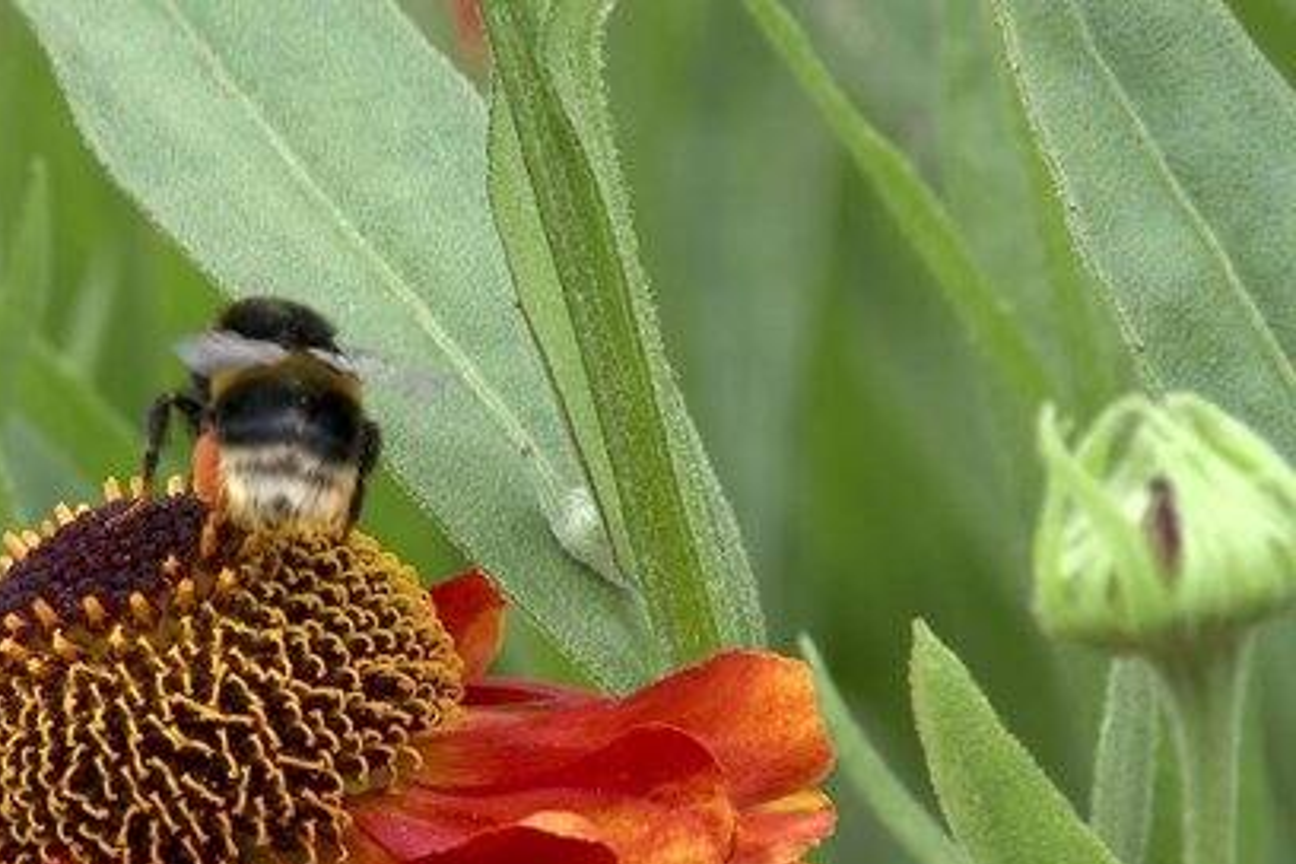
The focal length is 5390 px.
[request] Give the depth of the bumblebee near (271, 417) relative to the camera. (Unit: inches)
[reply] Approximately 8.8 inches
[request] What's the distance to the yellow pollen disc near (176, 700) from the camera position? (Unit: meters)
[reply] Approximately 0.227 meters
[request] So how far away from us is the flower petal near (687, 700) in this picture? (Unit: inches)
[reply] Approximately 8.4 inches
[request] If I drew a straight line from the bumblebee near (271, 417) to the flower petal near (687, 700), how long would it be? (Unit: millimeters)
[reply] Approximately 24 millimeters
